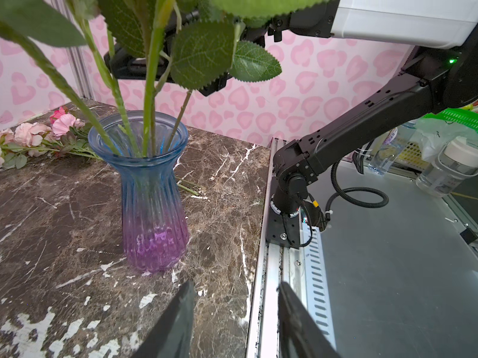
Should the operator aim the camera further left or right to push the stem at <167, 146> out of the frame sooner?
Options: right | left
right
Scanning this photo from bottom to top, which do you reach first, the vase at <155, 229> or the stem at <167, 146>?
Options: the stem | the vase
the vase
If this photo were flipped upside down, would the stem at <167, 146> appear above the vase at <155, 229>?
Options: no | yes
no
If this photo were mirrored left to right, would the vase at <155, 229> end up on the right half?
Options: yes | no
yes
Would moving the gripper right in the camera's view bring it closer to the stem at <167, 146>?
Options: yes | no
no
